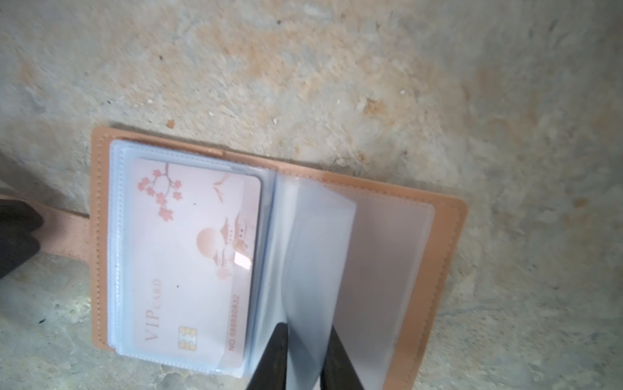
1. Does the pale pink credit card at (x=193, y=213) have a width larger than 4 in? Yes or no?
No
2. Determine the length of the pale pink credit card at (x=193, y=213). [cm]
About 9 cm
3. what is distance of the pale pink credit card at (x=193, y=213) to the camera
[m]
About 0.10 m
